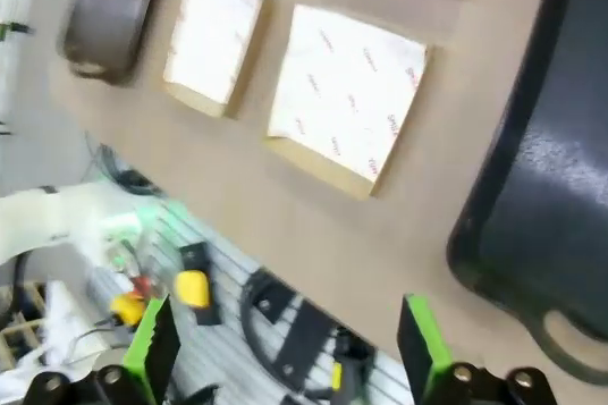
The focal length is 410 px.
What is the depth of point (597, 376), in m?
0.221
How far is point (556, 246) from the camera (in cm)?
26.8
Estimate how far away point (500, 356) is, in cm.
30.1
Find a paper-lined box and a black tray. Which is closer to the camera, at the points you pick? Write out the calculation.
Paper-lined box: at (349, 79), depth ≈ 37.0 cm
Black tray: at (546, 238), depth ≈ 27.3 cm
Compare the depths: 27.3 < 37.0
Closer: black tray
